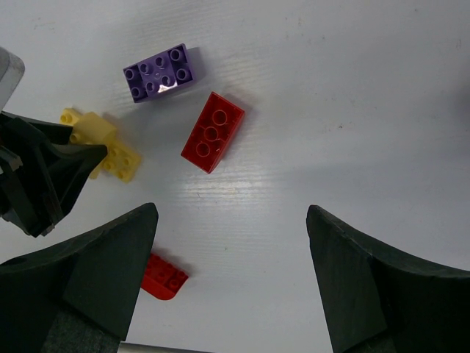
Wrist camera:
Q: If a tool must reach the red lego at pixel (213,131) from the side facing the yellow lego at pixel (110,151), is that right or left, from the camera's view?
A: Left
Q: From the wrist camera's view, if the gripper slides right, is it moving toward or away from the yellow lego at pixel (110,151)?
A: Away from
Q: If the purple lego at pixel (158,72) is the target, which direction of camera turn would worsen the aim, right or left?
A: Right
Q: Sliding the camera sideways to get the purple lego at pixel (158,72) out of the shot quickest, which way should it move, left or right?
A: Right
